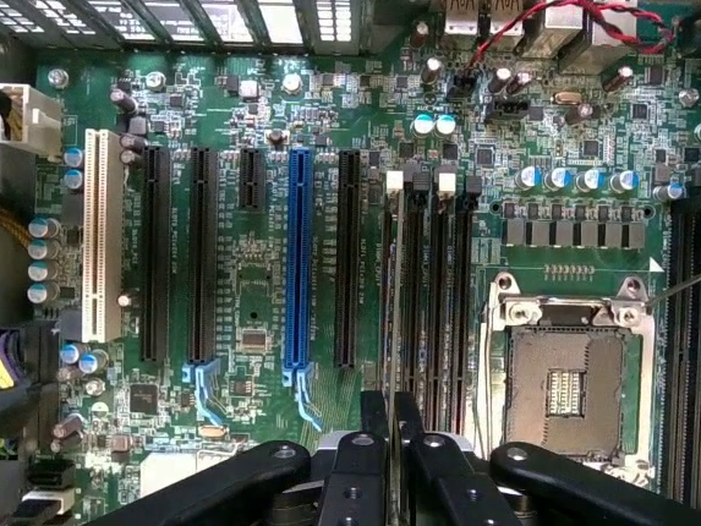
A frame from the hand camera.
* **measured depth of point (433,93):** 208 millimetres.
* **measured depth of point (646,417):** 207 millimetres.
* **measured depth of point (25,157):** 204 millimetres.
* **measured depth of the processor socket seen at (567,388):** 207 millimetres.
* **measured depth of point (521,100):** 198 millimetres.
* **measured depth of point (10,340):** 179 millimetres.
